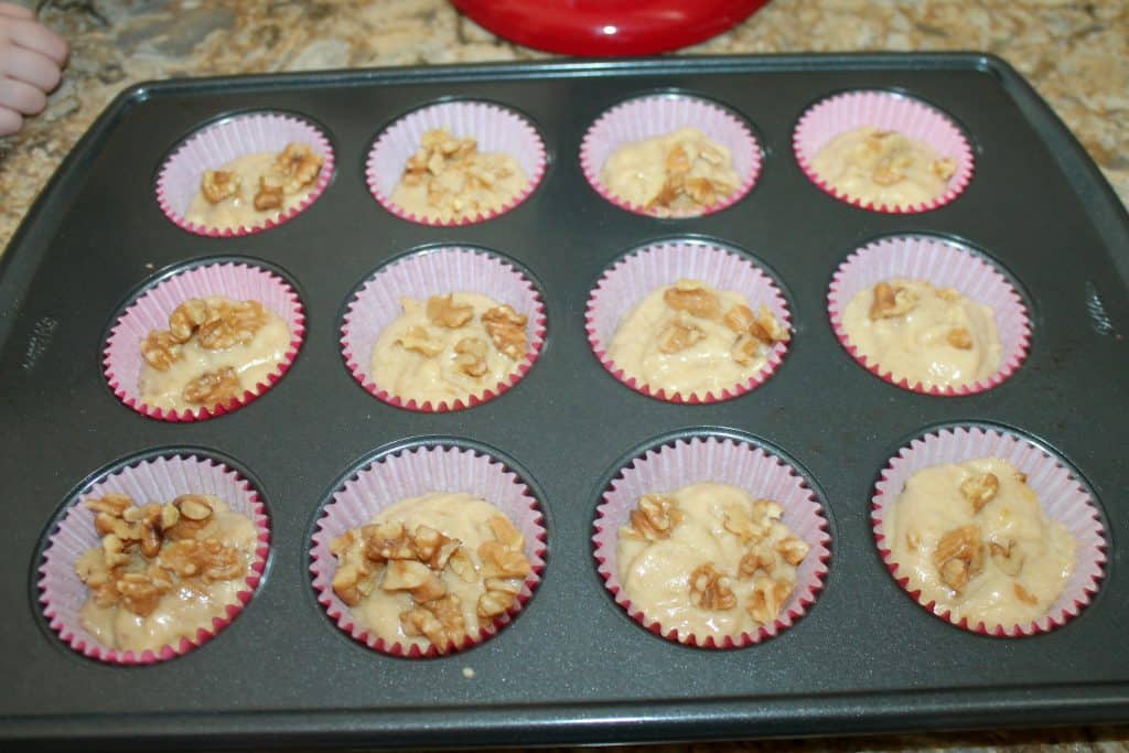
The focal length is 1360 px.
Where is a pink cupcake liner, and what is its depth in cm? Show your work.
Position in the image: (718, 470)
Opposite edges: (605, 492), (829, 542)
Apparent span = sqrt((829 - 605)^2 + (542 - 492)^2) = 230 px
Physical span: about 7.2 cm
Depth = focal length * physical span / apparent span = 1360 * 7.2 / 230 = 42.6 cm
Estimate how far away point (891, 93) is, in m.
0.525
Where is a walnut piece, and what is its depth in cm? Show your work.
Position in the image: (959, 557)
Opposite edges: (950, 587), (968, 525)
Apparent span = sqrt((968 - 950)^2 + (587 - 525)^2) = 65 px
Physical span: about 1.9 cm
Depth = focal length * physical span / apparent span = 1360 * 1.9 / 65 = 39.8 cm
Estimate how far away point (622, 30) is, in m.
0.533
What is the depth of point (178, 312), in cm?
46.7
